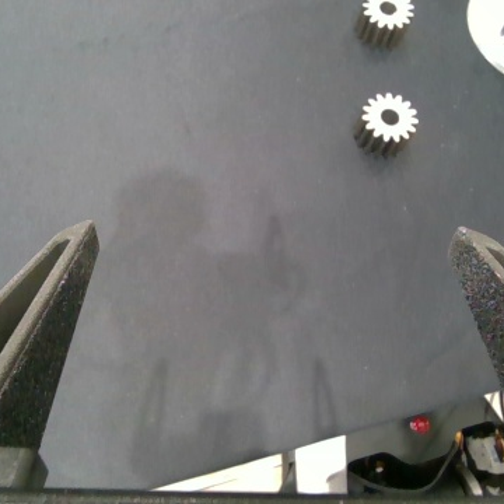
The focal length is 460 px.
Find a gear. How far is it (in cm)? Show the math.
Position in the image: (387, 123)
Opposite edges: (366, 150), (403, 101)
Size in the image = √((403 − 366)² + (150 − 101)²) = 61 px
Actual size ≈ 4.6 cm
Distance from the camera = focal length × actual size ÷ size in the image = 460 × 4.6 ÷ 61 = 34.7 cm
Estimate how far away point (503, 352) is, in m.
0.100
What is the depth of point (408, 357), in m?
0.316
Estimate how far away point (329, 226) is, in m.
0.341
